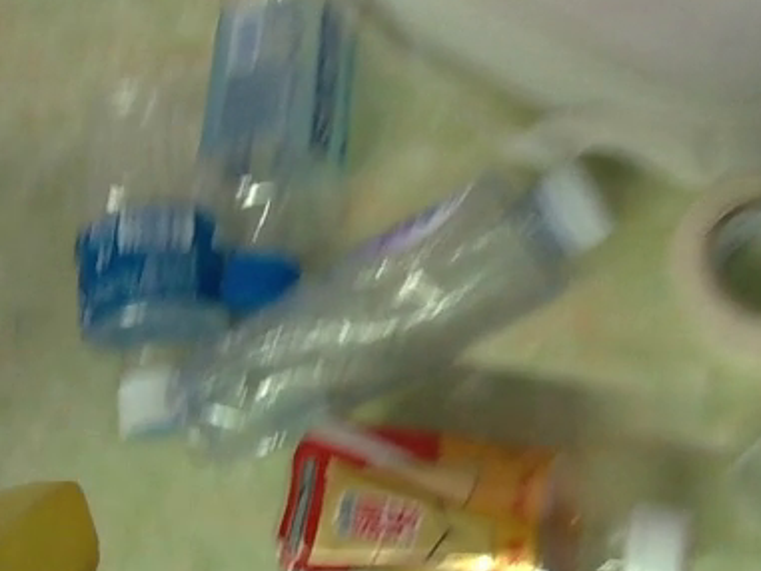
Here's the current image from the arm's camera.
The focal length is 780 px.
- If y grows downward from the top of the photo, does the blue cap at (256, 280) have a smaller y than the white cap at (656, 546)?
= yes
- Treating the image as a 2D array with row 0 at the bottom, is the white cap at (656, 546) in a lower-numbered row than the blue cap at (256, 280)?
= yes
